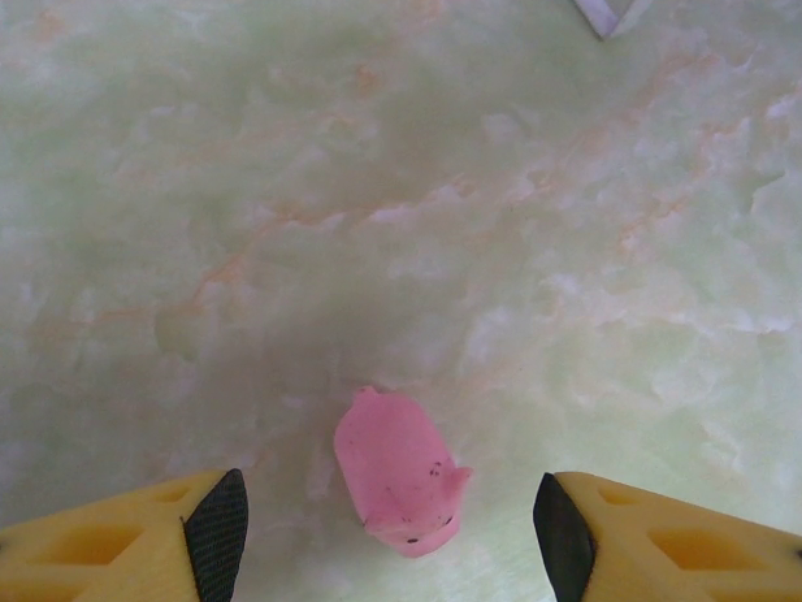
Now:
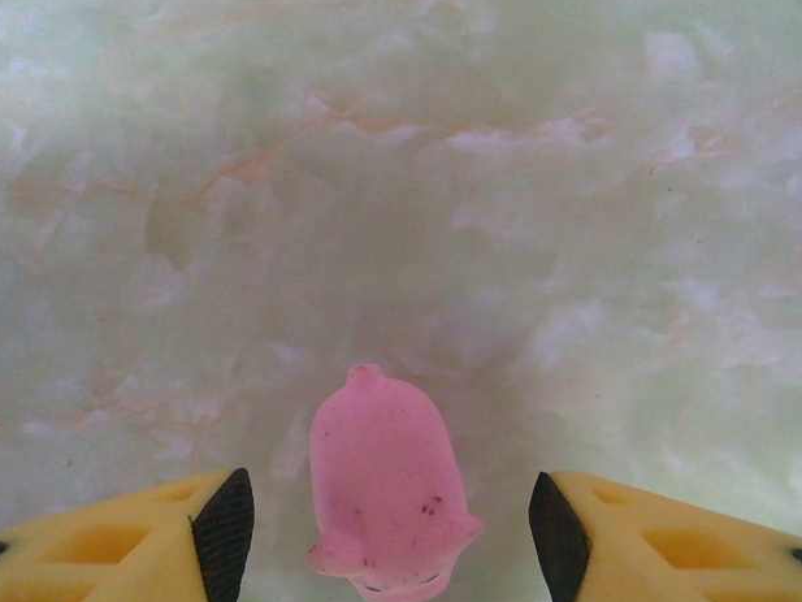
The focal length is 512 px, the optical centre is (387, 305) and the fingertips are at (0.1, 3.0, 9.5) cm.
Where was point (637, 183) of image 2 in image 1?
[505, 219]
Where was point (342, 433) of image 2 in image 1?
[361, 438]
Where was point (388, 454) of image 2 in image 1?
[398, 443]
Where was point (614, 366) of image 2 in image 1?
[525, 345]
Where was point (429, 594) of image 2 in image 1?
[450, 534]
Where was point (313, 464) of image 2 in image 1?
[345, 467]
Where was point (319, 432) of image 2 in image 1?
[343, 443]
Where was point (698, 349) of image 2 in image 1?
[575, 319]
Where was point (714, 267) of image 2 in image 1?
[569, 262]
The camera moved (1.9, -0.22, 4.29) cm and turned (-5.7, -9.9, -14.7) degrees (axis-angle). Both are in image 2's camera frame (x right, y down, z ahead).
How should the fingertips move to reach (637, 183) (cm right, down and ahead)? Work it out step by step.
Match in image 1: (505, 219)
Lens distortion: small
With the camera's turn undone = (505, 219) rotated by (5.7, 9.9, 14.7) degrees = (632, 207)
Parallax in y = 207 - 183 = 24 px
Pixels from centre = 207 - 305 = -98 px
Depth = (focal length × move down - pixels from centre × move ahead) / parallax = (512 × (-0.22) - (-98) × 4.29) / 24 = (-112.64 - (-420.42)) / 24 = 307.78 / 24 = 12.8 cm
Right of the camera = (x - centre x) × depth / focal length = (637 - 387) × 12.8 / 512 = 6.2 cm
Down from the camera = (y - centre y) × depth / focal length = (183 - 305) × 12.8 / 512 = -3.1 cm
Offset = (right, down, depth) - fingertips = (6.2, -3.1, 12.8) - (0.1, 3.0, 9.5) = (6.1, -6.1, 3.3) cm
Would the fingertips close on that exact spot? no
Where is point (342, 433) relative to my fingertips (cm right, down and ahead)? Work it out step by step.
Match in image 1: (361, 438)
Lens distortion: small
With the camera's turn undone = (361, 438) rotated by (5.7, 9.9, 14.7) degrees = (423, 386)
Parallax in x = 423 - 342 = 81 px
Pixels from centre = 423 - 387 = 36 px
Depth = (focal length × move right - pixels from centre × move ahead) / parallax = (512 × 1.9 - 36 × 4.29) / 81 = (972.8 - 154.44) / 81 = 818.36 / 81 = 10.1 cm
Right of the camera = (x - centre x) × depth / focal length = (342 - 387) × 10.1 / 512 = -0.9 cm
Down from the camera = (y - centre y) × depth / focal length = (433 - 305) × 10.1 / 512 = 2.5 cm
Offset = (right, down, depth) - fingertips = (-0.9, 2.5, 10.1) - (0.1, 3.0, 9.5) = (-1.0, -0.5, 0.6) cm
Would the fingertips close on that exact spot? maybe
